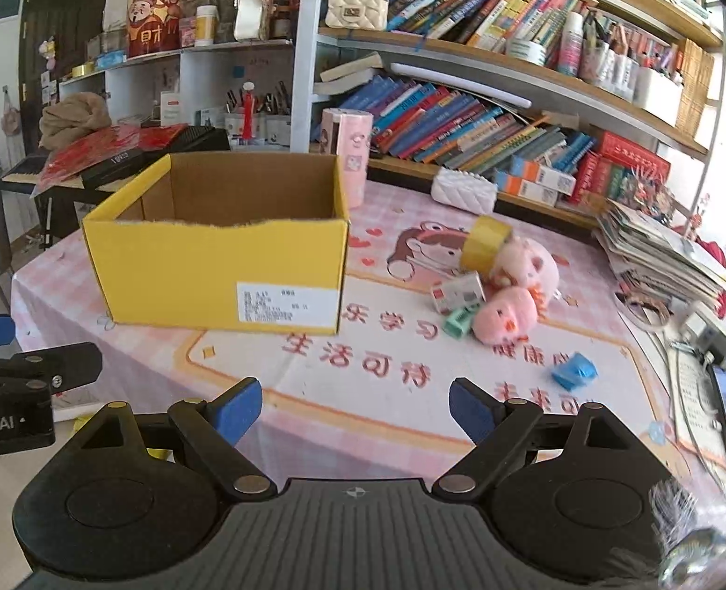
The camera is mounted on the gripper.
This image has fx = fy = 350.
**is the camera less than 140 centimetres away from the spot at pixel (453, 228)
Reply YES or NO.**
YES.

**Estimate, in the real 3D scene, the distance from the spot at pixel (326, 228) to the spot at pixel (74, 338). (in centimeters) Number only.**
31.9

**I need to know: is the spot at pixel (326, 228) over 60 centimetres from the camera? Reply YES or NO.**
NO.

